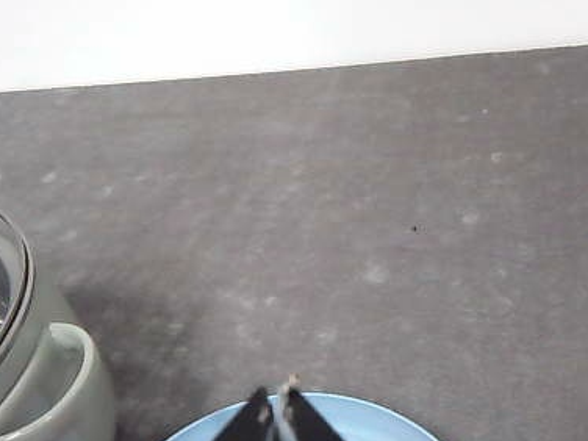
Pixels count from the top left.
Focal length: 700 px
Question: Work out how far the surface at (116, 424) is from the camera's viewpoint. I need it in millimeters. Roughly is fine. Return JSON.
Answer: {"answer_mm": 426}

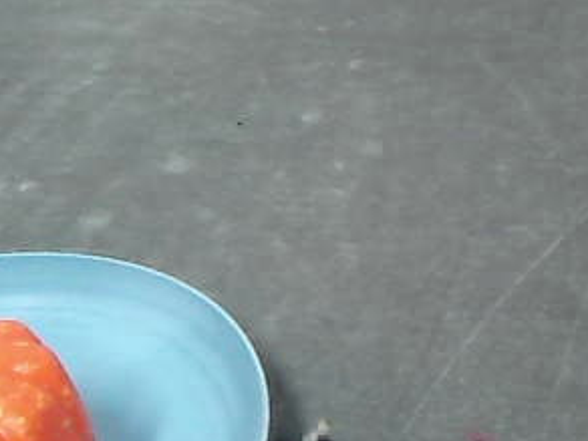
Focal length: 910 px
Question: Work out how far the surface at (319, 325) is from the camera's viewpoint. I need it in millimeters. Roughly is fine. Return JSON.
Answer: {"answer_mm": 350}

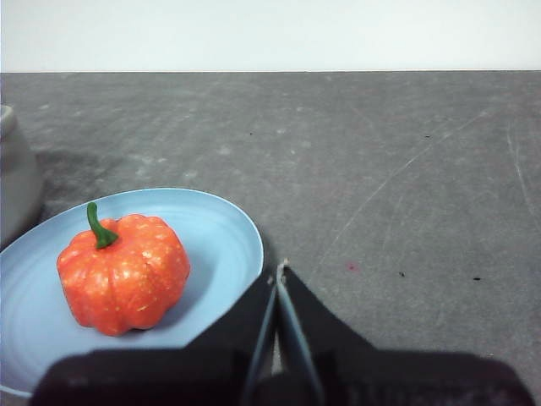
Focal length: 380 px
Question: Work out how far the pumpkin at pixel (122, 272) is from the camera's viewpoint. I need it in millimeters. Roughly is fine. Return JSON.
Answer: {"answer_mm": 227}

